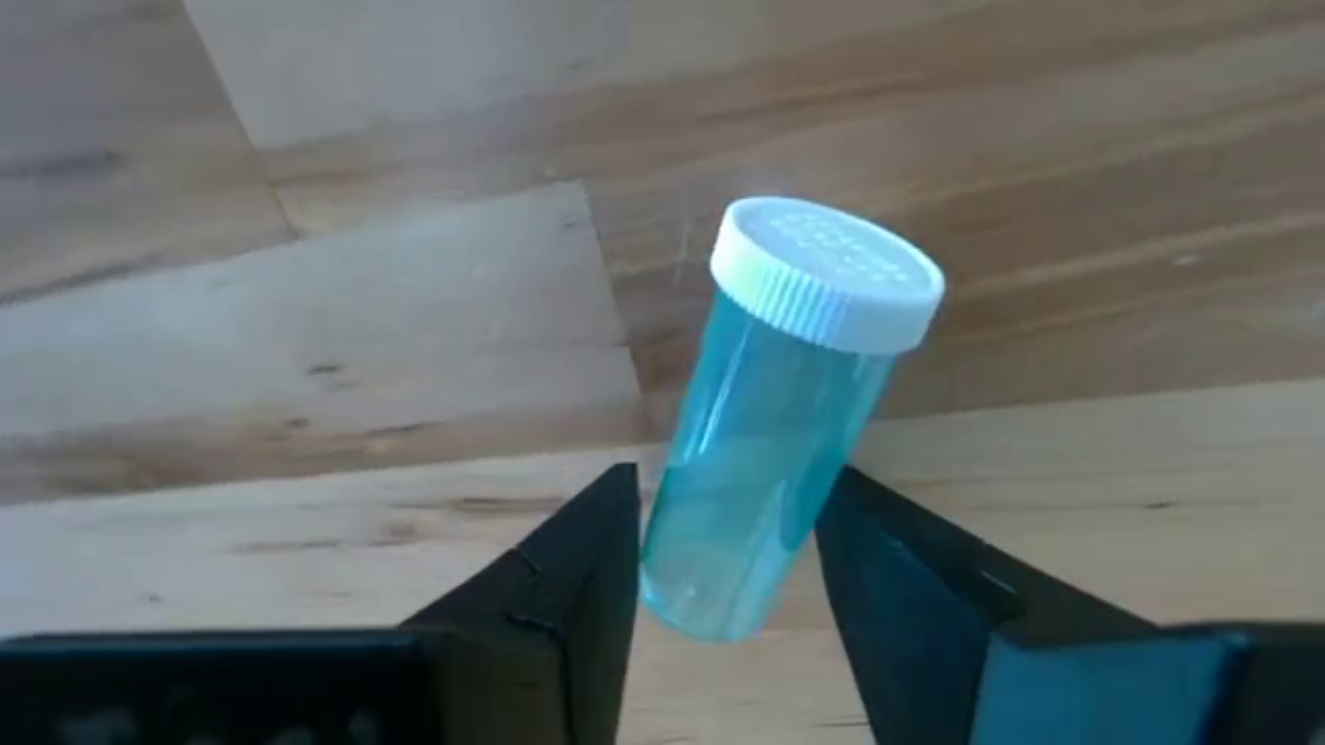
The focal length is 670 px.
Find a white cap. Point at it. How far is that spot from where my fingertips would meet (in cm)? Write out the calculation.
Where the fingertips would meet: at (742, 488), depth ≈ 10.9 cm
White cap: at (825, 276), depth ≈ 6.7 cm
Ahead = object depth - fingertip depth = 6.7 - 10.9 = -4.2 cm
Right of the fingertips ≈ 0.4 cm
Down from the fingertips ≈ -2.8 cm
Straight-line distance = sqrt(ahead^2 + right^2 + down^2) = sqrt((-4.2)^2 + 0.4^2 + (-2.8)^2) = 5.1 cm
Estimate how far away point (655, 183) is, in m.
0.090
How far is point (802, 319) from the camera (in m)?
0.068
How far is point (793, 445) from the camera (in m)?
0.081
